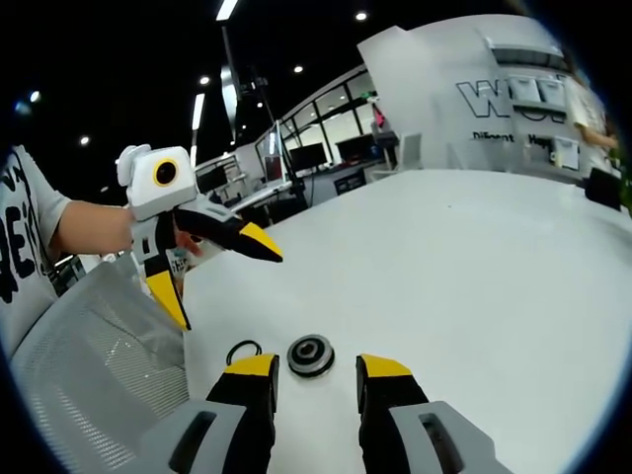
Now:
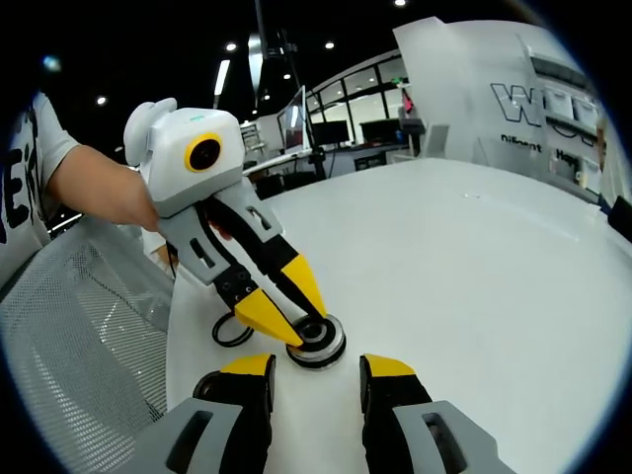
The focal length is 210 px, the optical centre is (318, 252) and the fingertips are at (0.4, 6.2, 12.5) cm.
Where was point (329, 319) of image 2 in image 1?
[319, 338]
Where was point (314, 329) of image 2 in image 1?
[307, 347]
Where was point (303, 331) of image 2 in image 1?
[298, 349]
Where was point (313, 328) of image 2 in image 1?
[306, 347]
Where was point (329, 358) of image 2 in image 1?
[322, 368]
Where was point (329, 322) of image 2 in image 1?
[319, 341]
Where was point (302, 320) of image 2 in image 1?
[297, 341]
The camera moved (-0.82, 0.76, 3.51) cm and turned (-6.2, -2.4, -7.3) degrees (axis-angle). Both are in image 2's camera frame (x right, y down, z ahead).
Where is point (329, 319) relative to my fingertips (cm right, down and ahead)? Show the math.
Same point in image 1: (319, 338)
Lens distortion: too large to triangulate
Depth by eye ≈ 14.3 cm
Right of the camera = (x − centre x) × depth / focal length = (329 − 318) × 14.3 / 210 = 0.7 cm
Down from the camera = (y − centre y) × depth / focal length = (319 − 252) × 14.3 / 210 = 4.6 cm
Offset = (right, down, depth) − fingertips = (0.7, 4.6, 14.3) − (0.4, 6.2, 12.5) = (0.3, -1.6, 1.8) cm
Is that point where the fingertips would close? no
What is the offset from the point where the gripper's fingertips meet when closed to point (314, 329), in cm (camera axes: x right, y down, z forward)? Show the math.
Same point in image 1: (307, 347)
Lens distortion: too large to triangulate
Depth by eye ≈ 13.8 cm
Right of the camera ≈ -0.3 cm
Down from the camera ≈ 5.3 cm
Offset = (right, down, depth) − fingertips = (-0.3, 5.3, 13.8) − (0.4, 6.2, 12.5) = (-0.7, -0.9, 1.3) cm
Is that point where the fingertips would close? maybe
